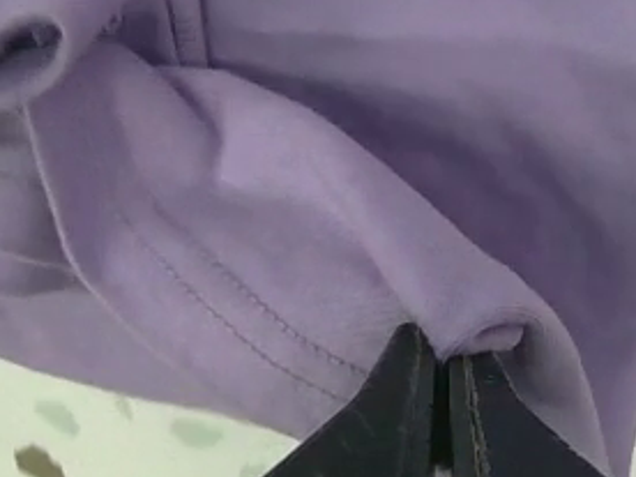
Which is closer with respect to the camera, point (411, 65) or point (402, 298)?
point (402, 298)

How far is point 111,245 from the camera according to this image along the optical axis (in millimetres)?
172

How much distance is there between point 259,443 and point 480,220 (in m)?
0.10

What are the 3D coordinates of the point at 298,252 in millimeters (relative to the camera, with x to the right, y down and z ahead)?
(-3, 2, 160)

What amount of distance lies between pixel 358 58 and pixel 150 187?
0.05 m

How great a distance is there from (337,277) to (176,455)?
0.13m

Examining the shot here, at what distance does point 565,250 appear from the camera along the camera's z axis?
0.18m

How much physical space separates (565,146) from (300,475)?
0.10m

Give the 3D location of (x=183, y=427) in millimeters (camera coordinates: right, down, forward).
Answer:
(-37, 53, 260)

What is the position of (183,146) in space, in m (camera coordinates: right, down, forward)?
(-0.024, -0.017, 0.173)

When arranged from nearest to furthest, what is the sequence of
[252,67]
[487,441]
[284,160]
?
[487,441] < [284,160] < [252,67]

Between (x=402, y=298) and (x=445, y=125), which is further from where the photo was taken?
(x=445, y=125)

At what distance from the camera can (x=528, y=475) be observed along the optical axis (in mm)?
83

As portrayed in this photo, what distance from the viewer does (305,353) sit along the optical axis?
0.524 ft

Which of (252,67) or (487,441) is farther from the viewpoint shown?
(252,67)

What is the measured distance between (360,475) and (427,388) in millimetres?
31

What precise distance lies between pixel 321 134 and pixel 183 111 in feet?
0.10

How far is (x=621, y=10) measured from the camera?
0.16 metres

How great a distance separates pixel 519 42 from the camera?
165mm

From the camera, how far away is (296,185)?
6.37 inches

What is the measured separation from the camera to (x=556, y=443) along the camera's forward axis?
0.302ft

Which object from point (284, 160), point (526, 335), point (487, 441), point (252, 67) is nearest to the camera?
point (487, 441)

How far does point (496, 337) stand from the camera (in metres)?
0.13
